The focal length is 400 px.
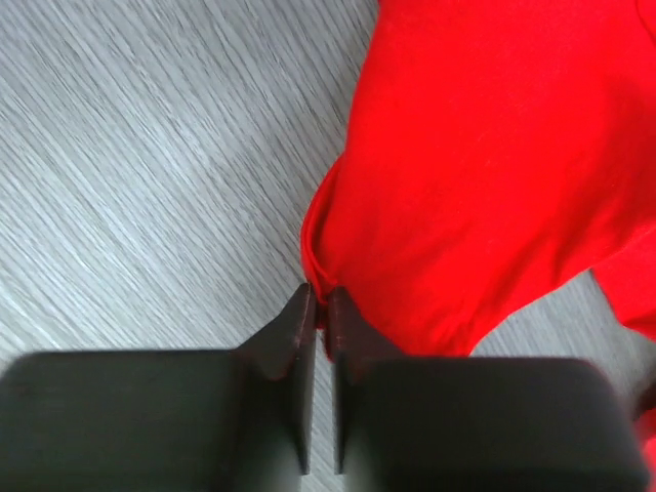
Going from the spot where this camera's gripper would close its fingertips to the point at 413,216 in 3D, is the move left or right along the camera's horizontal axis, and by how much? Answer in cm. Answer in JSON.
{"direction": "right", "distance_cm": 3.1}

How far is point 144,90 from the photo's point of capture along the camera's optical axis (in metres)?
0.127

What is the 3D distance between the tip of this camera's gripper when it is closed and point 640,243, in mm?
125

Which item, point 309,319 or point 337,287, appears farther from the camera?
point 337,287

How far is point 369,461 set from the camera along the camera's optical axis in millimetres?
36

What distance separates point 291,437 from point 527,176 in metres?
0.116

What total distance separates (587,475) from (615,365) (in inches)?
7.58

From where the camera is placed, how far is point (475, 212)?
0.448 feet

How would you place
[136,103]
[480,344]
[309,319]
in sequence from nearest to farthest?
1. [309,319]
2. [136,103]
3. [480,344]

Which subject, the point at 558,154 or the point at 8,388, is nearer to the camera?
the point at 8,388

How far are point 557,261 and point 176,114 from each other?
5.62 inches

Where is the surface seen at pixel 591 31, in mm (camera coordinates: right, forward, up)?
(83, 125, 68)

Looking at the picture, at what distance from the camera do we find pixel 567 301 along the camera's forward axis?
16.8 cm

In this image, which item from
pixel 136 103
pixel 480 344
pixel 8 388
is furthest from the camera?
pixel 480 344

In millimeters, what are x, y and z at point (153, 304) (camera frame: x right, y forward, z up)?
(-66, 149, -22)

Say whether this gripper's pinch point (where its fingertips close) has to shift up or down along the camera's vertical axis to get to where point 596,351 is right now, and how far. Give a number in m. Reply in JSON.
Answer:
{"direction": "down", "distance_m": 0.029}

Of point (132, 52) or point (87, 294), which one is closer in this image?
point (132, 52)

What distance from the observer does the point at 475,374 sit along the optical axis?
3.4cm

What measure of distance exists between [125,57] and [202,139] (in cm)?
3.3

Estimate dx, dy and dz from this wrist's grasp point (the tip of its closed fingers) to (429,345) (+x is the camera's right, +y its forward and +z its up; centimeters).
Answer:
(4.2, 0.7, -2.1)

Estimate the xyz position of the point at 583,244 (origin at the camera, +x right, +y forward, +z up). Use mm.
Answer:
(90, 141, 0)

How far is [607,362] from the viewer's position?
0.591ft

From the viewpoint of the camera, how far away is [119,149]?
131mm

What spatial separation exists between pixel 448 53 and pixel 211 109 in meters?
0.076

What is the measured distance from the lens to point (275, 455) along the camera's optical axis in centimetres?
5.4

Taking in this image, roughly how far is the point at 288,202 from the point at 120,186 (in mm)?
57

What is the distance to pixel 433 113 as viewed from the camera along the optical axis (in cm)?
12.3
